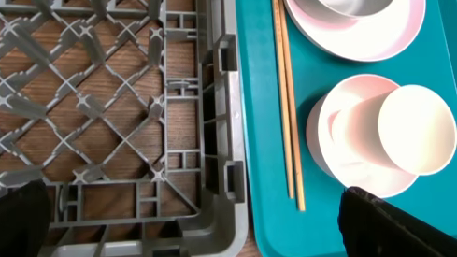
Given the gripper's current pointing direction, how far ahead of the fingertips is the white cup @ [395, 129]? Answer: 14.4 cm
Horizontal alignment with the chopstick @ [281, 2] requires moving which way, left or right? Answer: Right
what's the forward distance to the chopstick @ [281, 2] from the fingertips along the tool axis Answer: 29.1 cm
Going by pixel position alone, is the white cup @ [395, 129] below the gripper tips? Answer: No
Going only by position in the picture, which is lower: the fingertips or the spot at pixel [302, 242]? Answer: The spot at pixel [302, 242]
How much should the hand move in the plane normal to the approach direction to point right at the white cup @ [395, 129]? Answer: Right 16.9 cm, down 6.8 cm
